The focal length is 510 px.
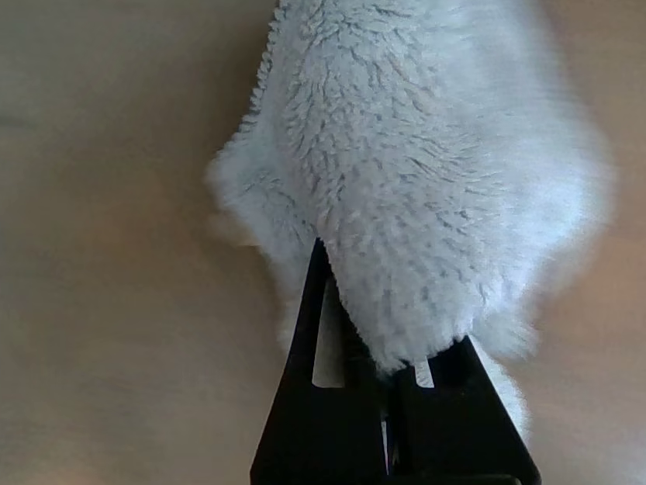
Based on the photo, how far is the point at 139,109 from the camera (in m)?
0.151

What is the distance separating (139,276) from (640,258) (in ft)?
0.649

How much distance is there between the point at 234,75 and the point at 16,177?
0.070 m

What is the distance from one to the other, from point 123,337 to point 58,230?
0.039 meters

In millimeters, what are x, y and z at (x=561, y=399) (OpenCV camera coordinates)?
(108, 71, 225)

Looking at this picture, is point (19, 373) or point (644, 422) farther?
point (644, 422)

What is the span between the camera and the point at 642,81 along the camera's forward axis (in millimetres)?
185

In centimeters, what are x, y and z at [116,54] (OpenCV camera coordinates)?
(-5.9, -5.4, 14.7)

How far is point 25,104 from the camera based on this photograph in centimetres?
14.1

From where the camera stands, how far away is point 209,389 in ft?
0.576

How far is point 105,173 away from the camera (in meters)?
0.152

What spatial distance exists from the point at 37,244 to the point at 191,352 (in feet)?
0.192

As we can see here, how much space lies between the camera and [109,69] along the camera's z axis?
0.147 meters

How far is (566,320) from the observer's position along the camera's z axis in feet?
0.709

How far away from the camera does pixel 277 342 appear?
18.0 centimetres

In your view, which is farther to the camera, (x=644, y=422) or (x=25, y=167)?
(x=644, y=422)

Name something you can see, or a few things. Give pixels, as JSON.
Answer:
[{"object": "pale grey-blue terry cloth", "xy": [424, 181]}]
